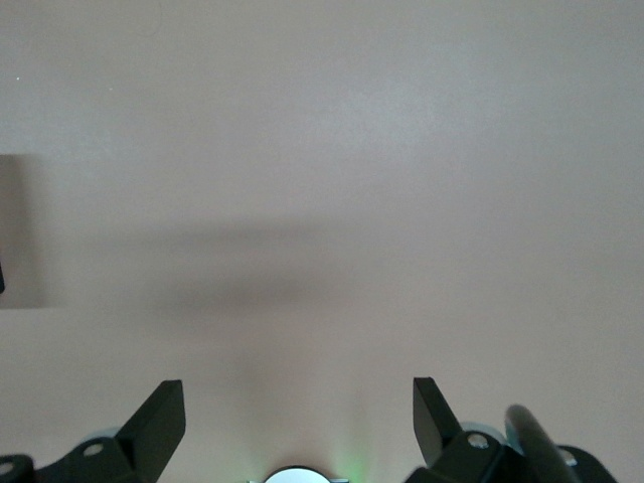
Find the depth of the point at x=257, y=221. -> approximately 62.9 cm
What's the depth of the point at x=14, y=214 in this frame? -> approximately 63.4 cm
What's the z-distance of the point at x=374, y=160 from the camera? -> approximately 60.7 cm
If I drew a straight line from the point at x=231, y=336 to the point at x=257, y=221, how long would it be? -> approximately 20.6 cm
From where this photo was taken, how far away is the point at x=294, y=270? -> approximately 64.4 cm
